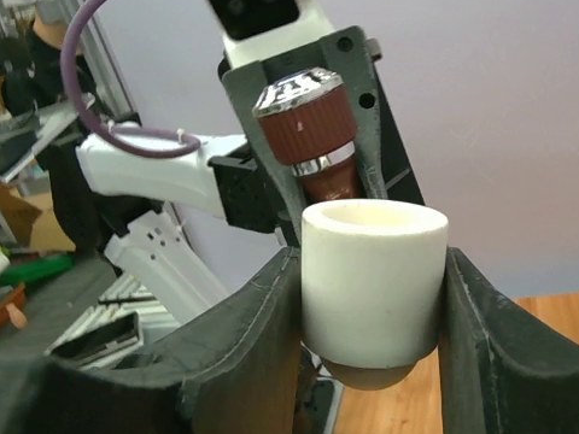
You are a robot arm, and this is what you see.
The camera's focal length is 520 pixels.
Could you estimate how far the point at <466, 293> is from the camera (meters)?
0.099
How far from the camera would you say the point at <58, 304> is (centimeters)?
313.0
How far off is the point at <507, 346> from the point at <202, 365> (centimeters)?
4.3
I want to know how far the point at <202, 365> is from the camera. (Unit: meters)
0.070
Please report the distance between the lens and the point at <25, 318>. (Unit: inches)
121.6
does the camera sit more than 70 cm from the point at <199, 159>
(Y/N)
N
